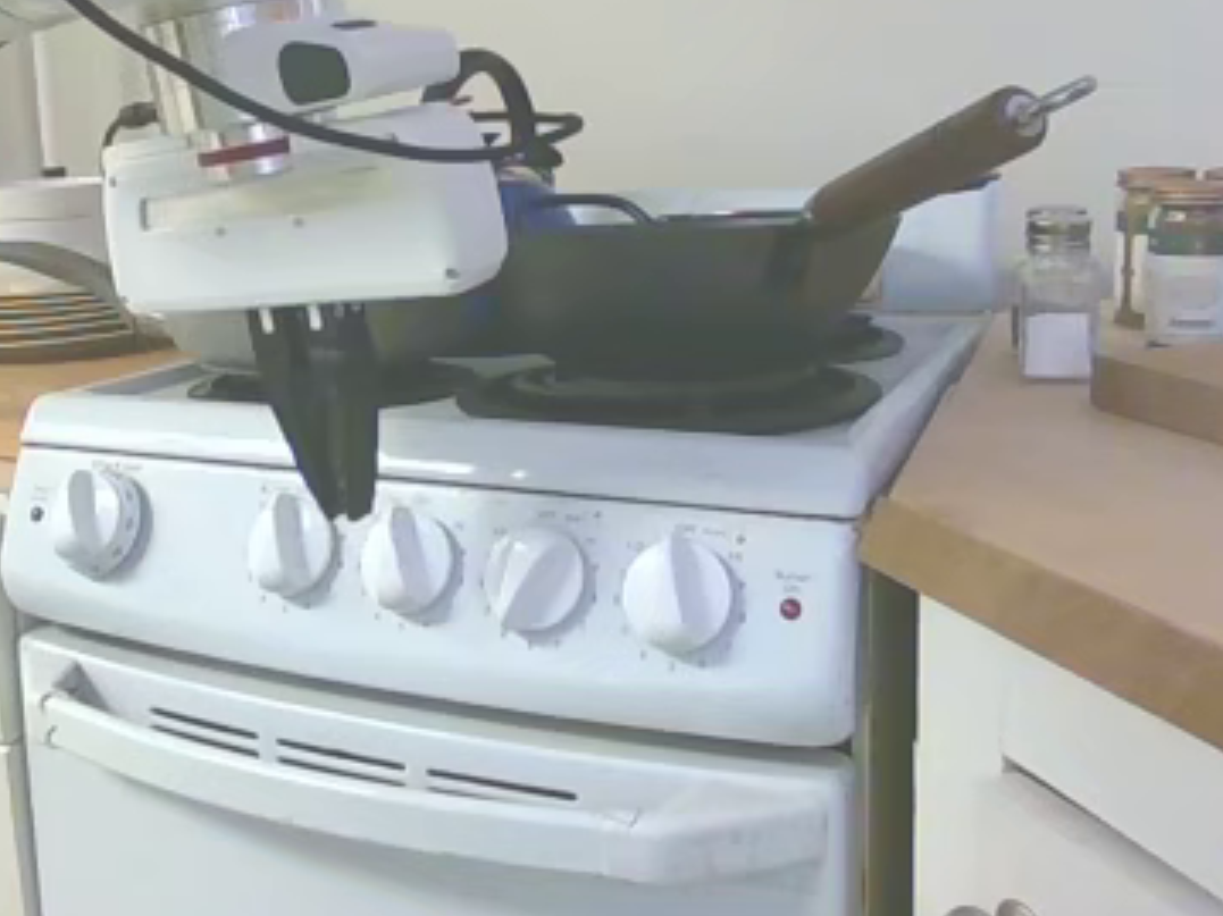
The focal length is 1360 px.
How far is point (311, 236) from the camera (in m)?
0.55
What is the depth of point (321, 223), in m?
0.55
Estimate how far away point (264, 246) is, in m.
0.57
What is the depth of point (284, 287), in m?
0.57
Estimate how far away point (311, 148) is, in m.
0.53
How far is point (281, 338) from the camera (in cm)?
58.8
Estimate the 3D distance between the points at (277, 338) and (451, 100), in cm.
13.2
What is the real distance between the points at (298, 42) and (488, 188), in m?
0.09
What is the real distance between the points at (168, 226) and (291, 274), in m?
0.07
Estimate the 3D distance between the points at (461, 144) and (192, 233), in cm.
13.8
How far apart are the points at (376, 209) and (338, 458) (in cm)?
11.9
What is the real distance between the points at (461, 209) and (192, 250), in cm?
14.1
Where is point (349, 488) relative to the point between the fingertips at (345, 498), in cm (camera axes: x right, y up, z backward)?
0.2, 0.6, 1.3
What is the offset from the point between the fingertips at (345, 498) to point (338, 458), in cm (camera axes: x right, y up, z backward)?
-0.2, 2.1, 1.9
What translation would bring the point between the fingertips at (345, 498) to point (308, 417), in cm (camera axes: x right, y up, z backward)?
-1.5, 3.8, 1.4
